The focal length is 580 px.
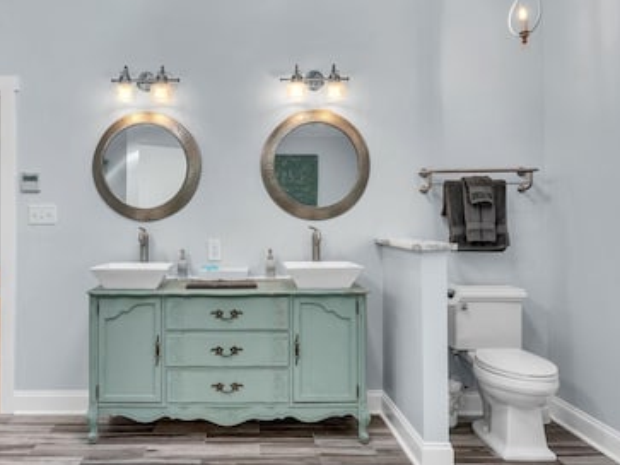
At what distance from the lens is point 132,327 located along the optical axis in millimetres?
2949

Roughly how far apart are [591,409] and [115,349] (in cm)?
249

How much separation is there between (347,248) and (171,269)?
1055 millimetres

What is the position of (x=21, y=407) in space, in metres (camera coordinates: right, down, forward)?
(-1.70, 1.02, 3.31)

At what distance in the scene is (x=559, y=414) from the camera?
346 centimetres

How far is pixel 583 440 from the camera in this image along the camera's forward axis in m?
3.19

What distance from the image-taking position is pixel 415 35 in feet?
11.5

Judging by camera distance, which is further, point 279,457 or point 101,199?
point 101,199

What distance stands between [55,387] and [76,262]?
0.74 meters

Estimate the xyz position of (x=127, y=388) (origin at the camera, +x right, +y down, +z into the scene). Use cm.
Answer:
(-95, 80, 295)

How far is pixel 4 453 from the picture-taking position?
2766mm

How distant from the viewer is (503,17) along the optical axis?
3.53m

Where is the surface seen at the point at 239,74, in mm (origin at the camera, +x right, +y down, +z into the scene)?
(-427, -953, 3408)

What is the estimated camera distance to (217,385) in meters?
2.99

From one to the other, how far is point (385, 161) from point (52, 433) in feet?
7.92

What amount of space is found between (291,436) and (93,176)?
1.85 meters

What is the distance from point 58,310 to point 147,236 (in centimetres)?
69

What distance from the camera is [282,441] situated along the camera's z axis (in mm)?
3032

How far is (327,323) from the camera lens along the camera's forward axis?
305 centimetres

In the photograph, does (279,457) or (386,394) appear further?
(386,394)

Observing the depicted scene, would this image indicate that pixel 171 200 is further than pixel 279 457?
Yes
